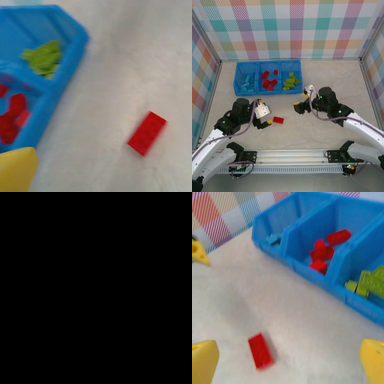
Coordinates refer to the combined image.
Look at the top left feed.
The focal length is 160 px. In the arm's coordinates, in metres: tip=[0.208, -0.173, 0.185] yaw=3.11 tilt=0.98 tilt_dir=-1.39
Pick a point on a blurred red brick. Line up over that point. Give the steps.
Blurred red brick: at (147, 132)
Where the gripper would land: (149, 169)
Offset right in the image ≈ 0.004 m
Offset up in the image ≈ 0.050 m
Image right, in the arm's axes = (cos(yaw), sin(yaw)) = (cos(3.11), sin(3.11)) = (-1.000, 0.032)
Image up, in the arm's axes = (-sin(yaw), cos(yaw)) = (-0.032, -1.000)
Move = offset right · image right + offset up · image up = 0.004 · (-1.000, 0.032) + 0.050 · (-0.032, -1.000) = (-0.006, -0.050) m
Target = tip + move = (0.208, -0.173) + (-0.006, -0.050) = (0.202, -0.223) m
Length of the move = √((-0.006)² + (-0.050)²) = 0.050 m
Lined up to begin with (within 0.02 m)? 0.050 ≥ 0.02, so no
